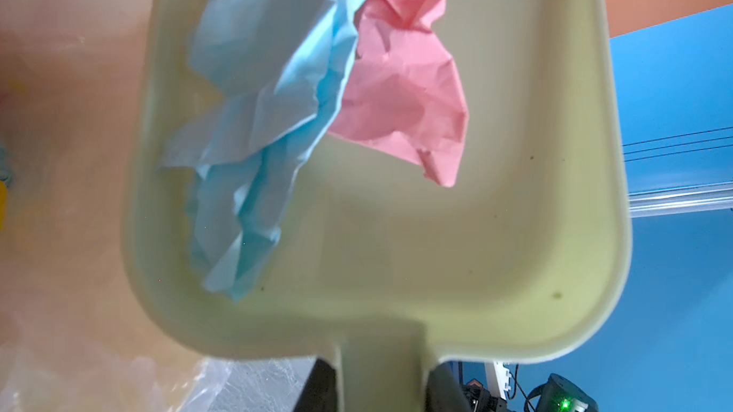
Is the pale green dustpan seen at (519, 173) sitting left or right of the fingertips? right
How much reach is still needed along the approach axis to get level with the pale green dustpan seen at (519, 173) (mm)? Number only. 28
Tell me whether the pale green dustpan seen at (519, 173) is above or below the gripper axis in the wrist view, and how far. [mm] 37 up
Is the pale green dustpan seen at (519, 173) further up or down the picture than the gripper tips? up
